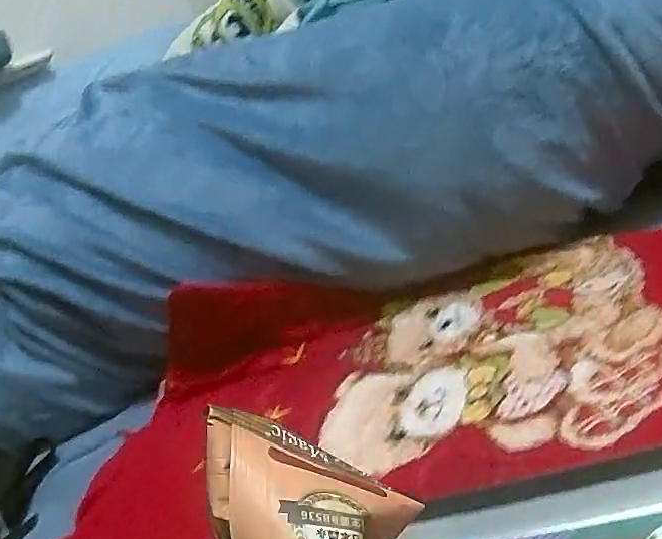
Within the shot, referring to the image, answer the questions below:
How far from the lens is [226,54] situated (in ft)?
2.56

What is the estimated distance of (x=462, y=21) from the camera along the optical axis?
0.65 meters

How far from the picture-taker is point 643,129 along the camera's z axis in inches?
25.77

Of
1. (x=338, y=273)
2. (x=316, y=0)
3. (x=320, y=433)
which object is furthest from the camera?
(x=316, y=0)

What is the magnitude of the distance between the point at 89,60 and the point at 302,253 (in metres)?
0.81

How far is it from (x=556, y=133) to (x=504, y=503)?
0.36 meters

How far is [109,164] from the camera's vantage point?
75.5 cm

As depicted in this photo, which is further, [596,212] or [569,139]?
[596,212]

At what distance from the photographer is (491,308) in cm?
69.2

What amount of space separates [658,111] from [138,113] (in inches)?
20.72

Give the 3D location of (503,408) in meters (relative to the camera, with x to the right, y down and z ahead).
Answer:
(0.130, 0.101, 0.542)

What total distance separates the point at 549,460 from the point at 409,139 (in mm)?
325

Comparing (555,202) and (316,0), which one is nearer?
(555,202)

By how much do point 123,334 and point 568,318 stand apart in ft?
1.49

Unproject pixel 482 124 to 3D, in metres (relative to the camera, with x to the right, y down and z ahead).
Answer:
(0.134, -0.131, 0.652)

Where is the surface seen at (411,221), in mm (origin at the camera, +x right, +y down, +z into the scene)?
(76, -46, 708)

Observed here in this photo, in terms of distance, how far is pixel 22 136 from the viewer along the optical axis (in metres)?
1.19

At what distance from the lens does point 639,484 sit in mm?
389

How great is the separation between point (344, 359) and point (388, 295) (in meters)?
0.11

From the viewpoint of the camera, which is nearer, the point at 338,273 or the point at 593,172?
the point at 593,172

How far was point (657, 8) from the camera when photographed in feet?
1.98

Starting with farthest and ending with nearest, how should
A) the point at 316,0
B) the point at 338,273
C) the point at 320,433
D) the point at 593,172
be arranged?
the point at 316,0
the point at 338,273
the point at 593,172
the point at 320,433

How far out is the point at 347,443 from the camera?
1.910ft
